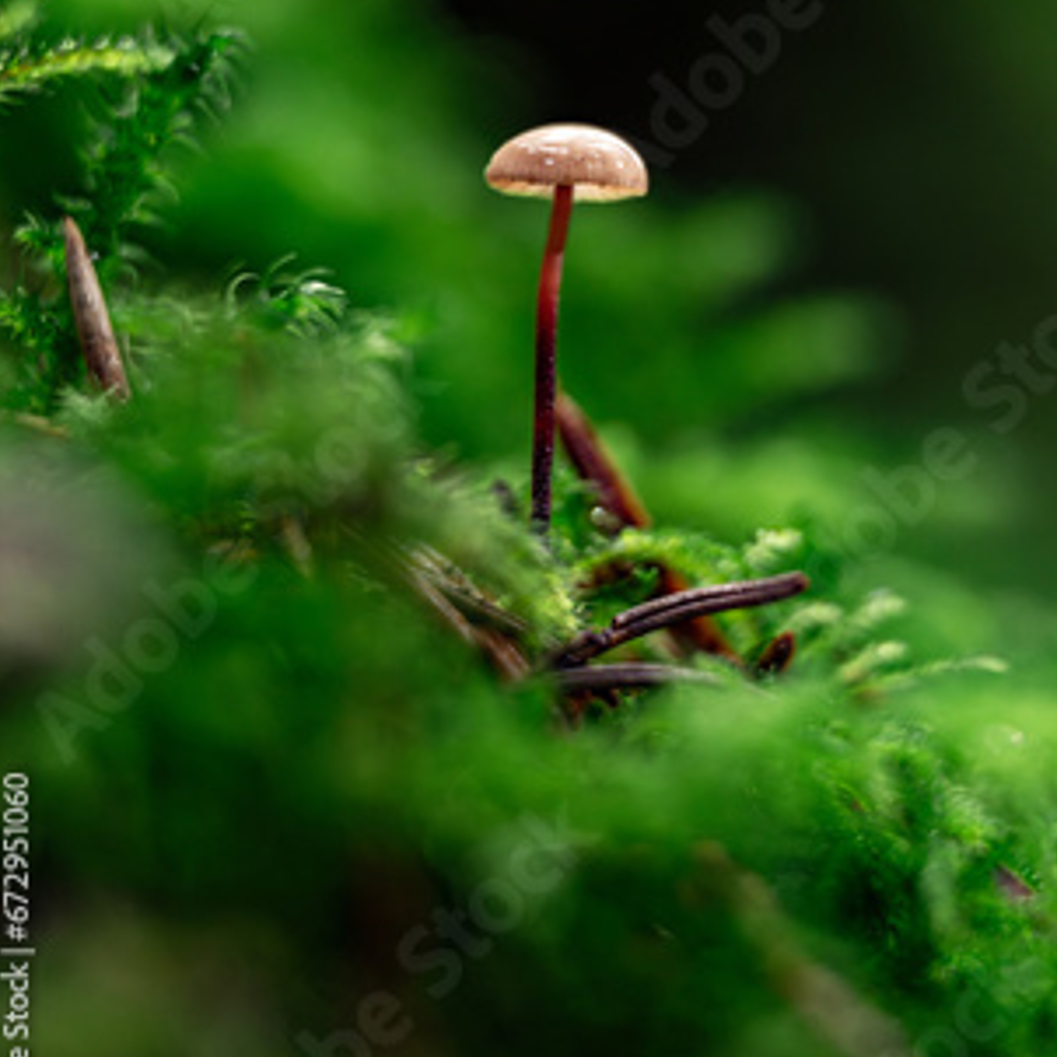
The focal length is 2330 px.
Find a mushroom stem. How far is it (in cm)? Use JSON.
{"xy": [547, 362], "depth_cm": 14.4}
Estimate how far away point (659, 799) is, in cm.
10.6
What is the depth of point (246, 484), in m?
0.111
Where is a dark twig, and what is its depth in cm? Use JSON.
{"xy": [631, 519], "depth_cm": 15.4}
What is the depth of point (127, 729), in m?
0.102
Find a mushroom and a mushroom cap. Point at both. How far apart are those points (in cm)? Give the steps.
Mushroom: at (558, 183), depth: about 14.9 cm
Mushroom cap: at (568, 162), depth: about 14.8 cm
Offset across the image: about 0.1 cm
Depth offset = 14.9 - 14.8 = 0.1 cm
Straight-line distance = sqrt(offset across the image^2 + depth offset^2) = sqrt(0.1^2 + 0.1^2) = 0.1 cm
